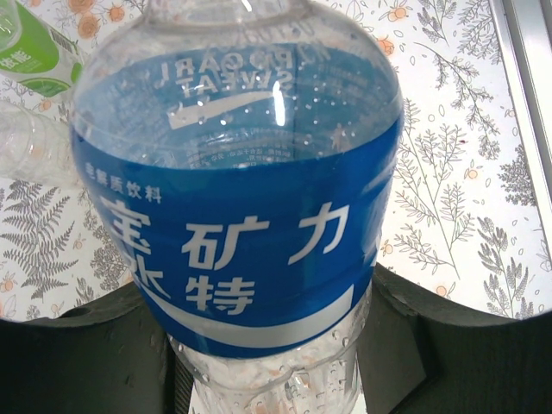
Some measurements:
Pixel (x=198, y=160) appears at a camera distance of 104 millimetres.
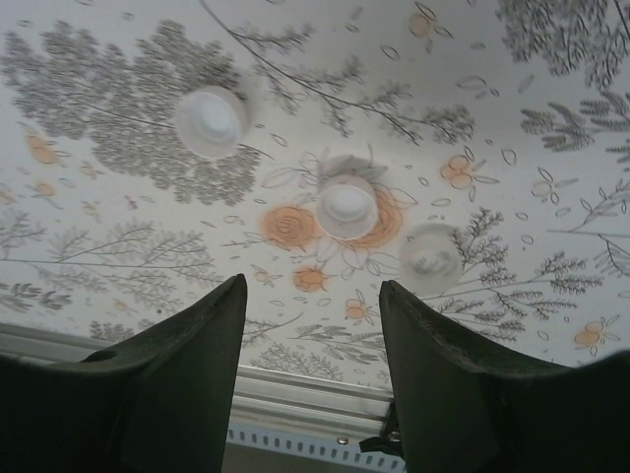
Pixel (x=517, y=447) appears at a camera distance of 54 millimetres.
